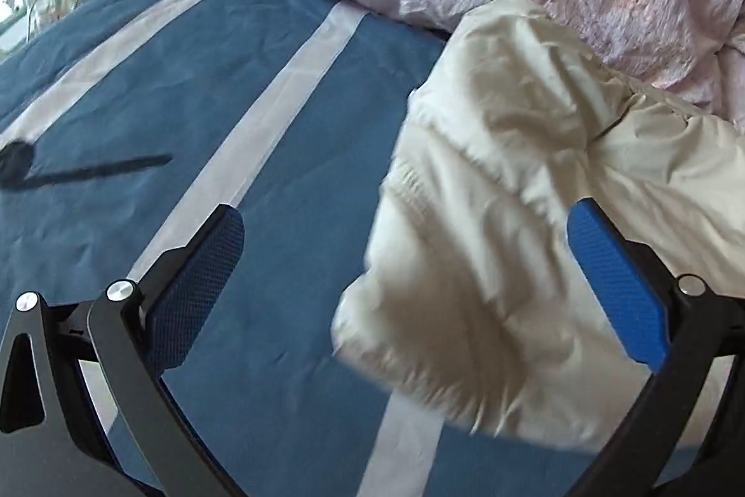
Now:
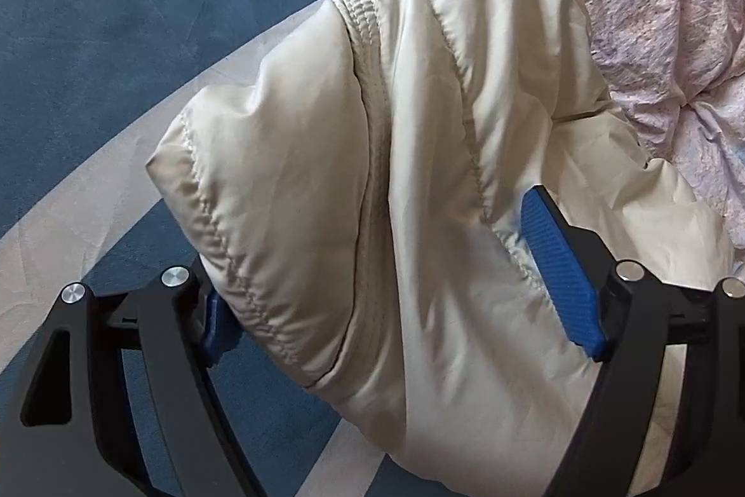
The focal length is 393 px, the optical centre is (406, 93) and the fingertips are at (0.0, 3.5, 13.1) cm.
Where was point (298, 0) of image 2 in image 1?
[140, 237]
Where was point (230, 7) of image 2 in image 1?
[75, 283]
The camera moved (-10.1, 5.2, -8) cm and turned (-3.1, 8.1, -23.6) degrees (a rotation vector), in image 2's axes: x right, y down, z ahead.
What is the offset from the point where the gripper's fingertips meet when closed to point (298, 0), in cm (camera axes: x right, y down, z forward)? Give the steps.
Match in image 1: (140, 237)
Lens distortion: too large to triangulate
Depth by eye ≈ 20.8 cm
Right of the camera ≈ -6.0 cm
Down from the camera ≈ -5.2 cm
From the fingertips = (right, down, depth) - fingertips = (-6.0, -5.2, 20.8) - (0.0, 3.5, 13.1) = (-6.0, -8.7, 7.7) cm
Between the fingers? no
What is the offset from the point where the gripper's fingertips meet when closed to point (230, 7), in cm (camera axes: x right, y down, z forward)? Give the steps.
Match in image 1: (75, 283)
Lens distortion: too large to triangulate
Depth by eye ≈ 17.3 cm
Right of the camera ≈ -8.5 cm
Down from the camera ≈ -4.1 cm
From the fingertips = (right, down, depth) - fingertips = (-8.5, -4.1, 17.3) - (0.0, 3.5, 13.1) = (-8.5, -7.6, 4.2) cm
Between the fingers? no
